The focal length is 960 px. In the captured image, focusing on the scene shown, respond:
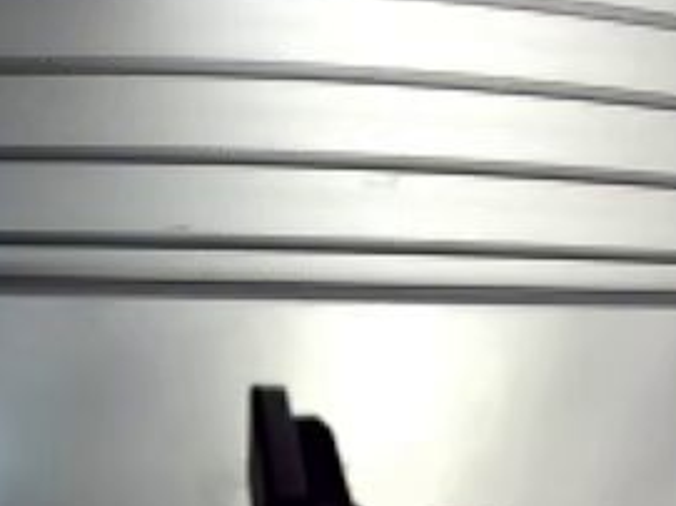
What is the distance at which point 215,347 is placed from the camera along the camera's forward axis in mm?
555

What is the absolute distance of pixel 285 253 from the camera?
1.827 feet

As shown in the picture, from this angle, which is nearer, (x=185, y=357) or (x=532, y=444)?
(x=185, y=357)

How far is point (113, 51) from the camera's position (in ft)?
1.645

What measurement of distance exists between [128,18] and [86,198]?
10.4 cm

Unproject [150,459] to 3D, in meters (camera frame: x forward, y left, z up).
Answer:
(0.573, 0.114, -0.128)

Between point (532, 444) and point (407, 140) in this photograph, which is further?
point (532, 444)

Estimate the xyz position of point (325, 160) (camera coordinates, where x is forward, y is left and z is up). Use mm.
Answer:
(547, 7, 53)

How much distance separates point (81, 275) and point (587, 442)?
0.349m

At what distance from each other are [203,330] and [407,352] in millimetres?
125

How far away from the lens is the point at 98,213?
20.79 inches

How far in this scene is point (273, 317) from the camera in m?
0.557

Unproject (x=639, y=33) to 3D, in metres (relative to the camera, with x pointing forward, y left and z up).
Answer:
(0.553, -0.186, 0.133)

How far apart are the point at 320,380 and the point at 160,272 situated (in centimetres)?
11.7

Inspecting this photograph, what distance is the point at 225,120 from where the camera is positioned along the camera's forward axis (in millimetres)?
525

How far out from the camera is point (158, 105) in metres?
0.516

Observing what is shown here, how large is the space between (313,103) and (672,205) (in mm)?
244

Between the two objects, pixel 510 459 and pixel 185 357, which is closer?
pixel 185 357

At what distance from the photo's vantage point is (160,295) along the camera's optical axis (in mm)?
542

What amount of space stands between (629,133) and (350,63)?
182mm

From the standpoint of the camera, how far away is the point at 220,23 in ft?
1.665
